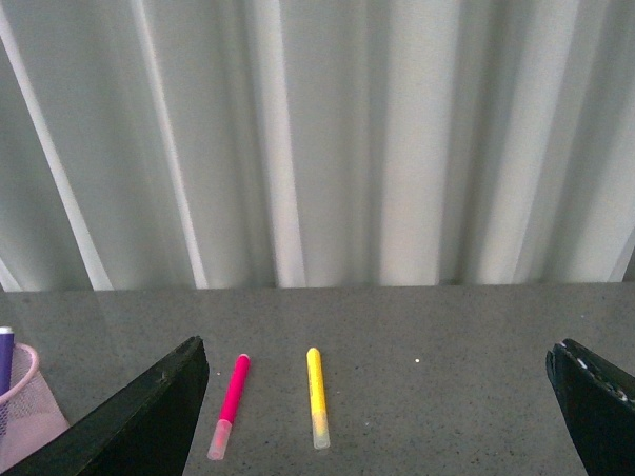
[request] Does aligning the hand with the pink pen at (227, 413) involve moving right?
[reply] Nope
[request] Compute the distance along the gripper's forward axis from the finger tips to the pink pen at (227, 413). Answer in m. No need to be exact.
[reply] 0.22
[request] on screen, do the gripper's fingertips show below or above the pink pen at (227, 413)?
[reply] Above
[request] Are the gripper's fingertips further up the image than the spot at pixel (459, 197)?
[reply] Nope
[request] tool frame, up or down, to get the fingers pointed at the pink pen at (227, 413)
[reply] down
